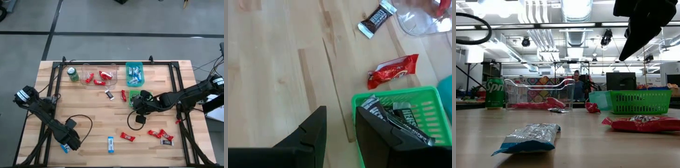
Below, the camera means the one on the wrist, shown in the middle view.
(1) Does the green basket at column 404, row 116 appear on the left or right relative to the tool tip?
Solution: Right
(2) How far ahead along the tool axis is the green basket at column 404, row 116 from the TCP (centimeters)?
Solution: 9.7 centimeters
